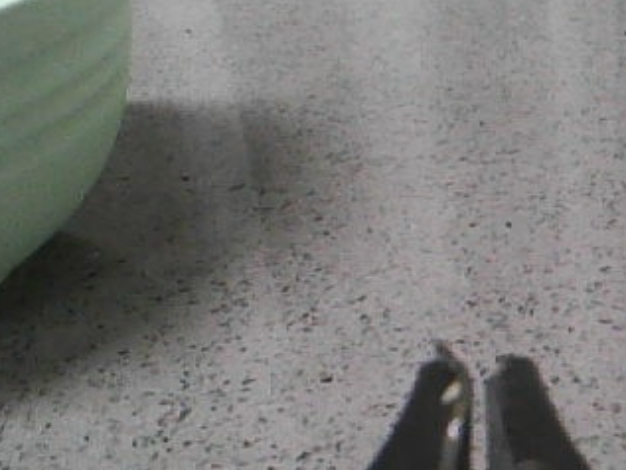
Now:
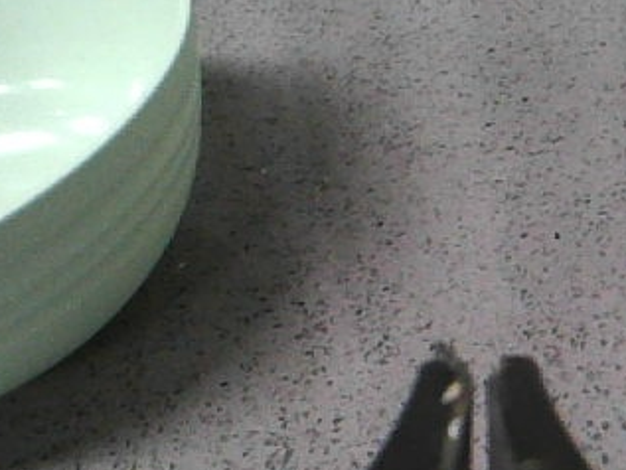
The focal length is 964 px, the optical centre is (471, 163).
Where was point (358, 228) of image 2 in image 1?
[294, 222]
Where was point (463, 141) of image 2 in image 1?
[414, 154]
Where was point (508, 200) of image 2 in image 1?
[458, 198]
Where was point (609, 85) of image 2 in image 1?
[569, 112]
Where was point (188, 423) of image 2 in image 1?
[74, 387]
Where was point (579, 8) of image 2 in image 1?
[541, 59]
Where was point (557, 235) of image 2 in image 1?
[509, 224]
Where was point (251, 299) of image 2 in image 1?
[168, 280]
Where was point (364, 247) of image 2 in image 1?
[299, 237]
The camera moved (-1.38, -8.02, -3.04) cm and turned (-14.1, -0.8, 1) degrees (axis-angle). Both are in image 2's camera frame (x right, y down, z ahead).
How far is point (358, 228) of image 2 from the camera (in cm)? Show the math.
Same point in image 1: (294, 222)
Lens distortion: small
Without the rotation = (294, 222) rotated by (14.1, 0.8, -1) degrees = (304, -14)
Disparity in y = -14 - 228 = -242 px
Pixels from centre = -14 - 163 = -177 px
Depth = (focal length × move down - pixels from centre × move ahead) / disparity = (964 × (-8.02) - (-177) × (-3.04)) / (-242) = (-7731.28 - 538.08) / (-242) = -8269.36 / (-242) = 34.2 cm
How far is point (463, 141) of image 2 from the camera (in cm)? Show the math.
Same point in image 1: (414, 154)
Lens distortion: small
Without the rotation = (414, 154) rotated by (14.1, 0.8, -1) degrees = (424, -88)
Disparity in y = -88 - 141 = -229 px
Pixels from centre = -88 - 163 = -251 px
Depth = (focal length × move down - pixels from centre × move ahead) / disparity = (964 × (-8.02) - (-251) × (-3.04)) / (-229) = (-7731.28 - 763.04) / (-229) = -8494.32 / (-229) = 37.1 cm
